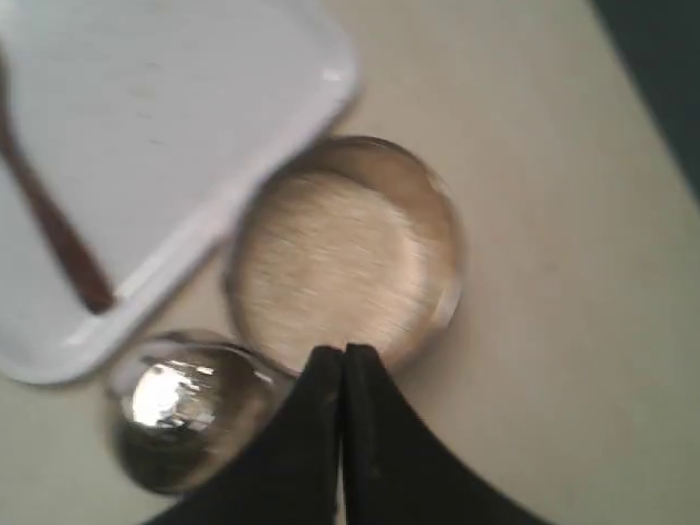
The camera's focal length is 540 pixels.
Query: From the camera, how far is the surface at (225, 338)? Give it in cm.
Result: The surface at (225, 338) sits about 31.4 cm away.
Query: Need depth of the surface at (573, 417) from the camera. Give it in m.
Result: Estimated at 0.441 m.
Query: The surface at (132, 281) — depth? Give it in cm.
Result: That's 29.3 cm.
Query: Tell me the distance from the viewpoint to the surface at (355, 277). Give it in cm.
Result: It's 31.3 cm away.
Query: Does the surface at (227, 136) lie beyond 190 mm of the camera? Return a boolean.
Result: true
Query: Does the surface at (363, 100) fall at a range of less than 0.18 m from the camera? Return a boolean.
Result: false
